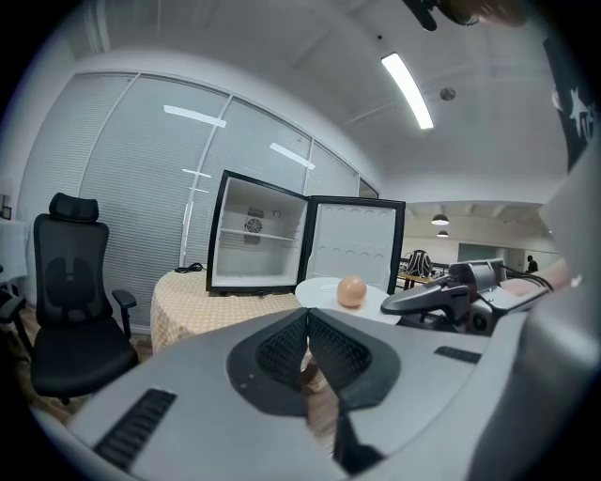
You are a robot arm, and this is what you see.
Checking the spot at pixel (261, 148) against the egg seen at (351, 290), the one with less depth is the egg seen at (351, 290).
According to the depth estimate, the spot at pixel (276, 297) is 0.592 m from the camera.
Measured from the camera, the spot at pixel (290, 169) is 1.494 m away.
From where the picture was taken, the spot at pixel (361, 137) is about 2.298 m away.
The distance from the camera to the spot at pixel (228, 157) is 1.095 m.
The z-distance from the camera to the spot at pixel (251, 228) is 0.731 m.
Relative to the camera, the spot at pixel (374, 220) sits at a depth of 0.549 m.
